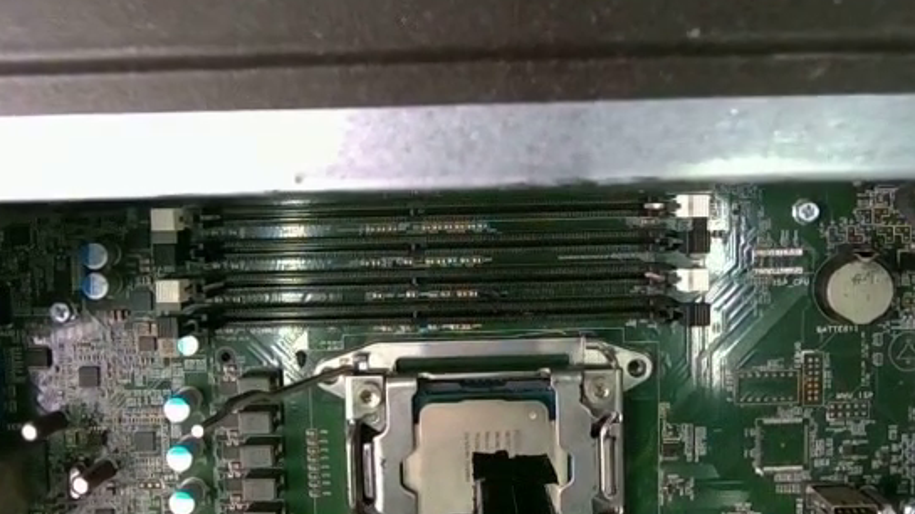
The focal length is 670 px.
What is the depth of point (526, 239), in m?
0.200
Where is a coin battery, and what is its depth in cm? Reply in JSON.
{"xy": [857, 289], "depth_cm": 19.6}
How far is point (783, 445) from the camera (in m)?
0.205
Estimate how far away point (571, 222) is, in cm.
19.9
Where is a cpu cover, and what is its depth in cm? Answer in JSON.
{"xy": [489, 370], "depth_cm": 20.2}
